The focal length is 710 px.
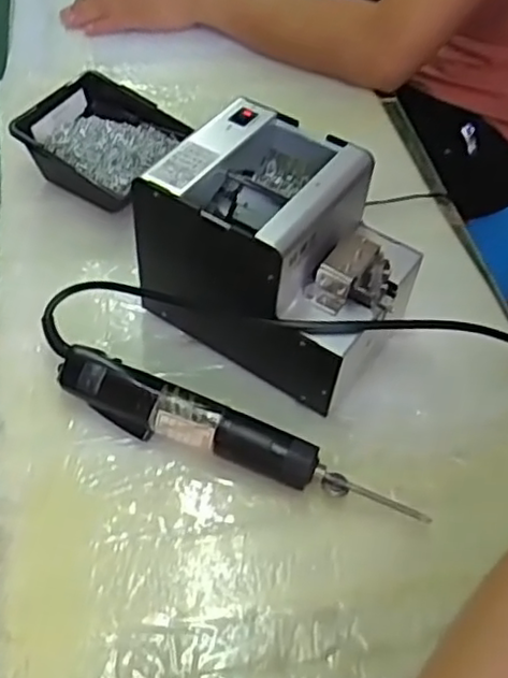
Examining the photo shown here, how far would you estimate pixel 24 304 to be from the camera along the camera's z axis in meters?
0.595

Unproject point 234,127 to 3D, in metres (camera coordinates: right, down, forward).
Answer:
(-0.015, -0.155, 0.519)

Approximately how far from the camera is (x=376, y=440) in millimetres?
531

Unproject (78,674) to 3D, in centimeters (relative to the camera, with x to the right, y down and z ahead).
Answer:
(-10.5, 20.1, 41.6)

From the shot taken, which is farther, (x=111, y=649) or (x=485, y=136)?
(x=485, y=136)

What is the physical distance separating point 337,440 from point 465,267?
231 mm

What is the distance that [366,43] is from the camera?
772 mm

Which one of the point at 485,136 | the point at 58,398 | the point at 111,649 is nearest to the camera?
the point at 111,649

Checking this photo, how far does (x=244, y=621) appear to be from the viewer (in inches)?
17.46

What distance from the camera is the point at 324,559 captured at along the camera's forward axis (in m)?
0.470

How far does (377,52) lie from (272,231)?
427 mm

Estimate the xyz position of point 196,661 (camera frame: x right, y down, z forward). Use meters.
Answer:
(-0.036, 0.196, 0.427)

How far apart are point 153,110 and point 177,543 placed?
41.8 cm

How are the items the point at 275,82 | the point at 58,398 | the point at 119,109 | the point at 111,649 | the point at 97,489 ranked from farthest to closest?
1. the point at 275,82
2. the point at 119,109
3. the point at 58,398
4. the point at 97,489
5. the point at 111,649

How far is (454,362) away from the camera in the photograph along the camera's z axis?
571mm

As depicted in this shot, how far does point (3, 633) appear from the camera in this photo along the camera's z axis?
0.428m

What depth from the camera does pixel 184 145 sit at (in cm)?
50.0

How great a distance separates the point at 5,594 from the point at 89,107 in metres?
0.476

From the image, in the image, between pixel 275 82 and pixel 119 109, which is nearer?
pixel 119 109

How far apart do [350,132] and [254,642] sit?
20.73 inches

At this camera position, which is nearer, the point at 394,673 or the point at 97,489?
the point at 394,673

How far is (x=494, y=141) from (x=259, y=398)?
0.609 m

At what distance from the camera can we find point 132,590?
17.67 inches
